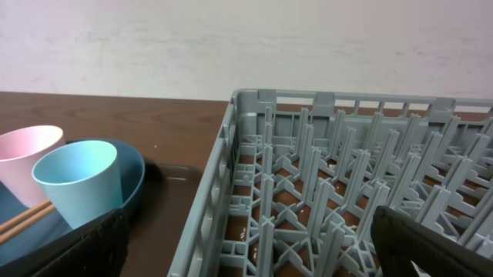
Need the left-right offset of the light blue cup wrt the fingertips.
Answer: 19.4 centimeters to the left, more or less.
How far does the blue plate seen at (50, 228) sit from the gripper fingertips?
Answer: Approximately 29.8 centimeters.
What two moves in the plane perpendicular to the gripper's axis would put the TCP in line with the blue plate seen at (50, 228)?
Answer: Aligning the claw with the blue plate seen at (50, 228) in gripper coordinates takes 22.2 centimeters to the left and 14.1 centimeters down.
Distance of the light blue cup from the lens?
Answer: The camera is 28.4 centimeters from the light blue cup.
